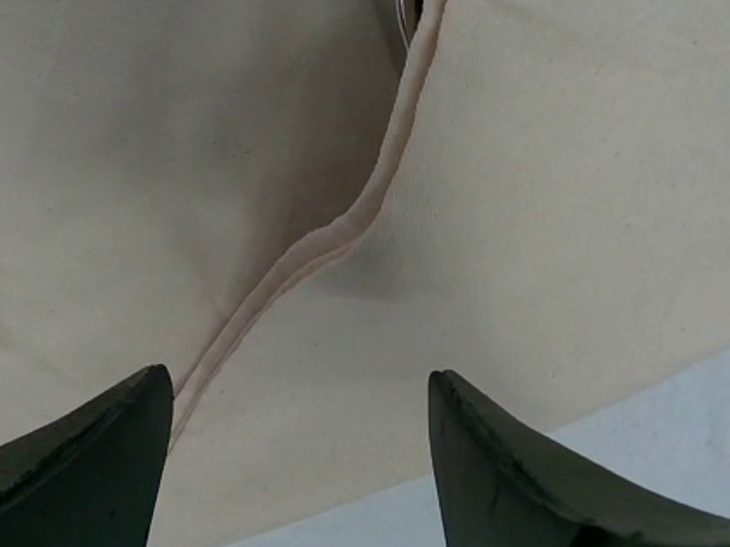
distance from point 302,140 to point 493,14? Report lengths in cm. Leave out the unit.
7.1
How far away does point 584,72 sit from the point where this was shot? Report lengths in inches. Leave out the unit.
6.4
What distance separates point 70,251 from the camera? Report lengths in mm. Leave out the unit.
193
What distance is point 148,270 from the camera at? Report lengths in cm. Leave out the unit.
20.4
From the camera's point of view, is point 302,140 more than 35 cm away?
no
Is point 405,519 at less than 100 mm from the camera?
no
